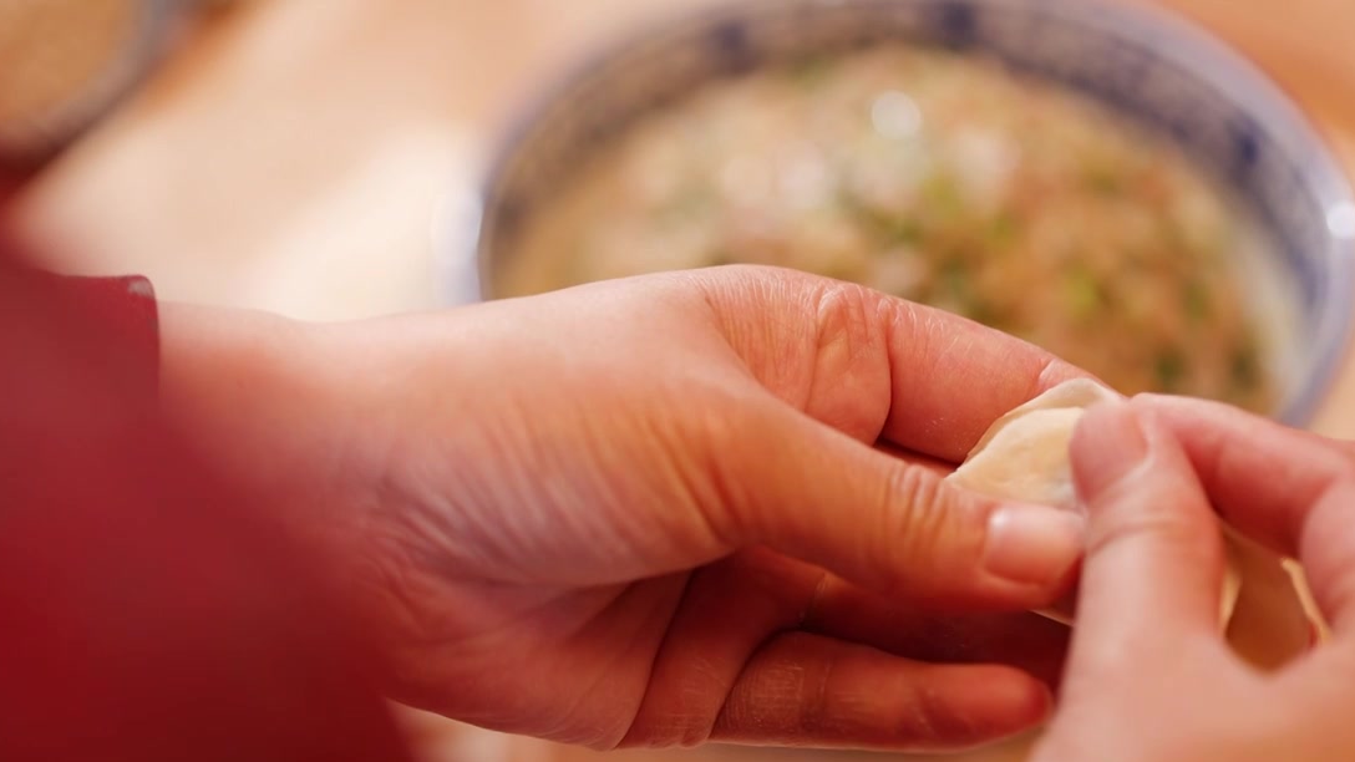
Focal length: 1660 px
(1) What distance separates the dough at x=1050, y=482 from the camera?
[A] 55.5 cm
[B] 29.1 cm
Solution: B
